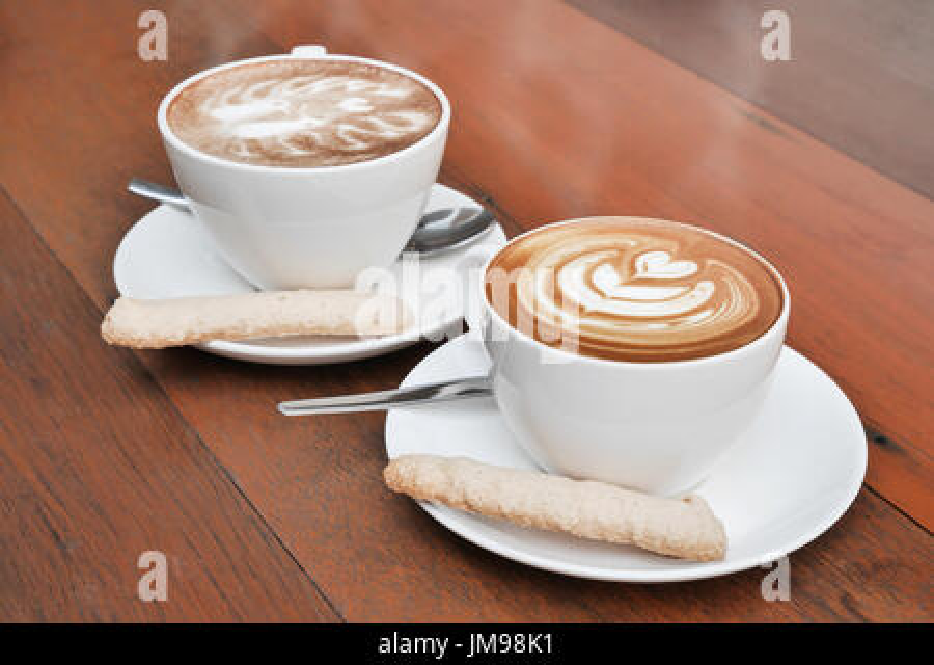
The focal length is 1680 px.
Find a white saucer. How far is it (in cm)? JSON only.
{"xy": [739, 489], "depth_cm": 52.8}
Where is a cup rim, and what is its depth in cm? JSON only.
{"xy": [642, 364], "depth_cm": 48.7}
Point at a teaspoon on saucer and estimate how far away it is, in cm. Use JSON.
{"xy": [422, 237], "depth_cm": 67.7}
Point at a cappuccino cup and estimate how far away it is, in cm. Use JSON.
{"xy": [632, 346], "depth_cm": 50.2}
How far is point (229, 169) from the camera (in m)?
0.599
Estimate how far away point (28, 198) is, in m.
0.714
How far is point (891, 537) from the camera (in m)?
0.517
